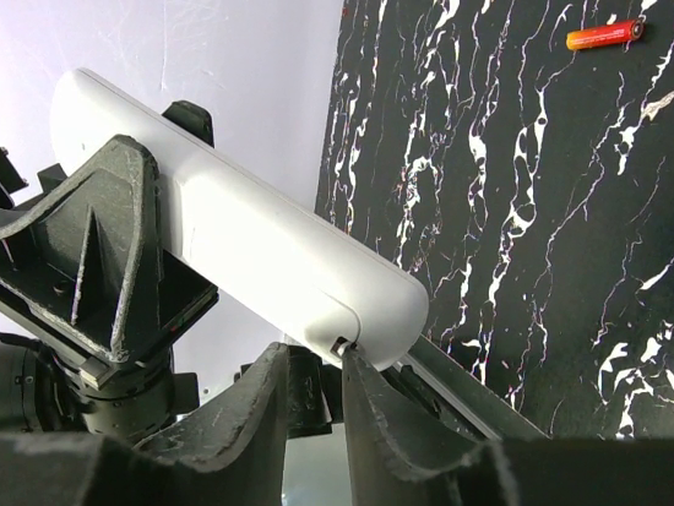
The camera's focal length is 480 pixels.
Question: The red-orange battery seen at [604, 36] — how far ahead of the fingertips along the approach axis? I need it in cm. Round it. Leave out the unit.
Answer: 21

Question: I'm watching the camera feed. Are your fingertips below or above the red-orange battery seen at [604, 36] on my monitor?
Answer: below

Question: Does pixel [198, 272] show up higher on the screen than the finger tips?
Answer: yes

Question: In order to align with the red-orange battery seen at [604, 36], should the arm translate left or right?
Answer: right

